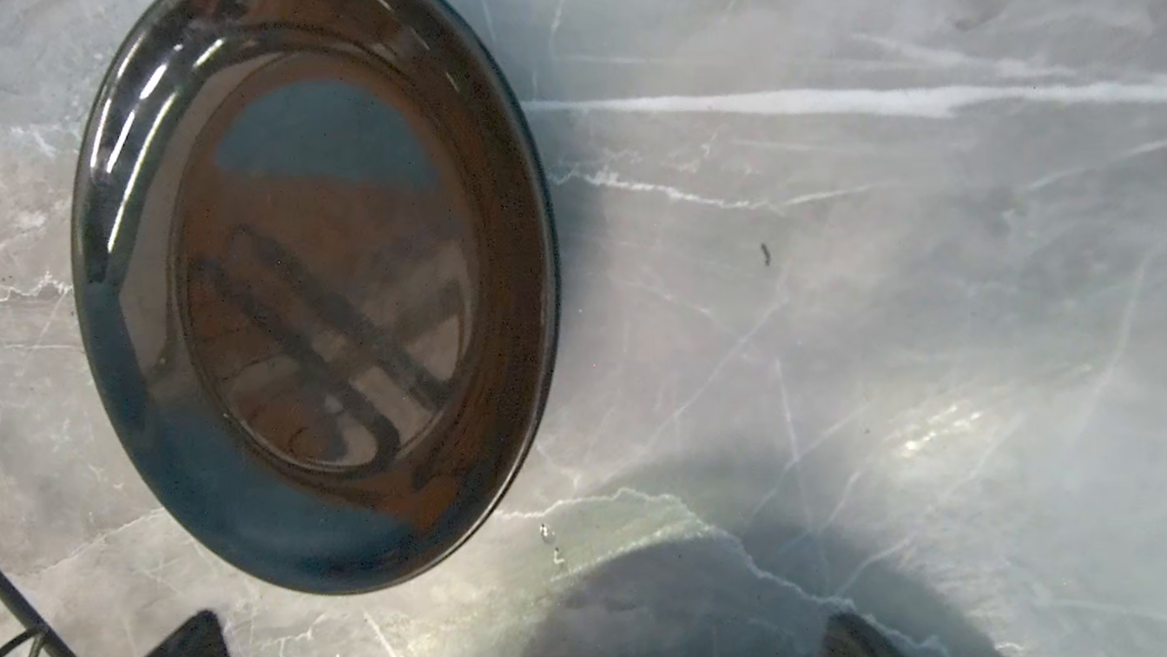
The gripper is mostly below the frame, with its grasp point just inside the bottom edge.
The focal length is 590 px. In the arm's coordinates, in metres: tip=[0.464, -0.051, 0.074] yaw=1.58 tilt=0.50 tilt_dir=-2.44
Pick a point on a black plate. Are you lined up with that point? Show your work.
Black plate: at (314, 257)
Going straight down, the gripper lands at: (602, 500)
Offset right in the image ≈ -0.079 m
Offset up in the image ≈ 0.059 m
Image right, in the arm's axes = (cos(yaw), sin(yaw)) = (cos(1.58), sin(1.58)) = (-0.009, 1.000)
Image up, in the arm's axes = (-sin(yaw), cos(yaw)) = (-1.000, -0.009)
Move = offset right · image right + offset up · image up = -0.079 · (-0.009, 1.000) + 0.059 · (-1.000, -0.009) = (-0.058, -0.080) m
Target = tip + move = (0.464, -0.051) + (-0.058, -0.080) = (0.406, -0.131) m
Length of the move = √((-0.058)² + (-0.080)²) = 0.099 m
Lined up (within 0.02 m)? 0.099 ≥ 0.02, so no
